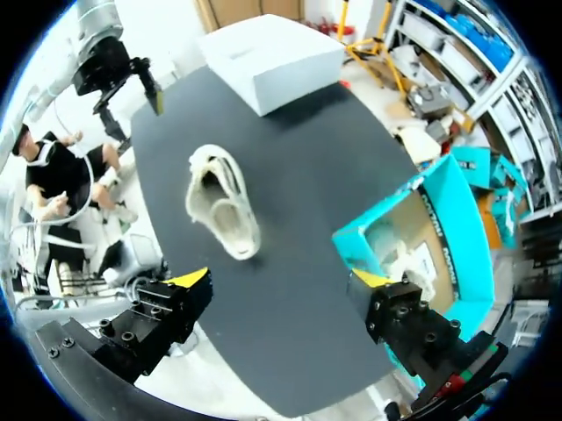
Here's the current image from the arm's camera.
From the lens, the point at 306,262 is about 14.4 inches away.
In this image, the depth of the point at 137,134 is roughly 18.3 inches.
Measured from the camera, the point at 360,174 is 15.9 inches away.
